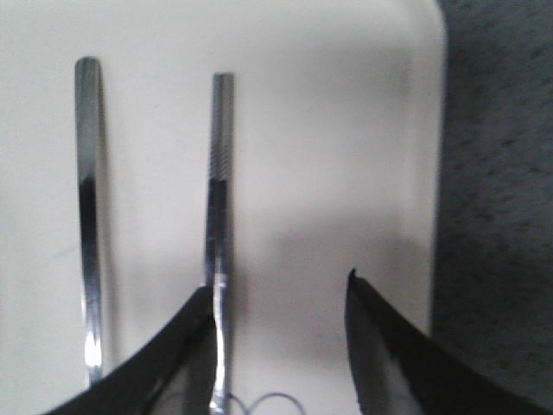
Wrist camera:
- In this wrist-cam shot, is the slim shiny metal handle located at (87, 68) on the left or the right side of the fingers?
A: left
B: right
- A
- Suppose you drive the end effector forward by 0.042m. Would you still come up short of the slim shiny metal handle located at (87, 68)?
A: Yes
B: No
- A
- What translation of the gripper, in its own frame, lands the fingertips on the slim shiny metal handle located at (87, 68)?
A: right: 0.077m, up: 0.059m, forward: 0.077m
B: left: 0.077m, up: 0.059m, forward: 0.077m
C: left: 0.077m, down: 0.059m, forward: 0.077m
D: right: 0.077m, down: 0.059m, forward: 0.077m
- B
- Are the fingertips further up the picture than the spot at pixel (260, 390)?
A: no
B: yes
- B
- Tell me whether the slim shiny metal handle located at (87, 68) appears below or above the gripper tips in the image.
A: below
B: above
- B
